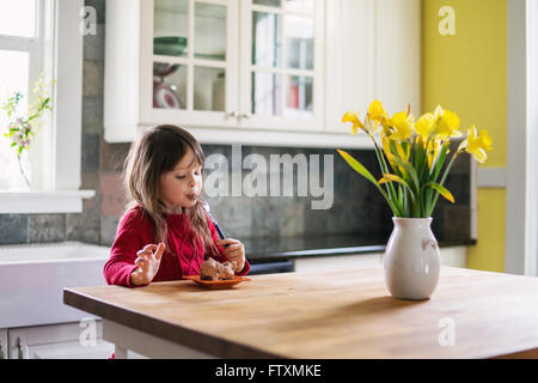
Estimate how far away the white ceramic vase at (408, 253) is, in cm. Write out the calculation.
Opposite edges: (411, 218), (411, 300)
True size ≈ 17.8 cm
Size in the image = 300 - 218 = 82 px
Focal length ≈ 640 px
Depth = focal length · true size / size in the image = 640 · 17.8 / 82 = 138.9 cm
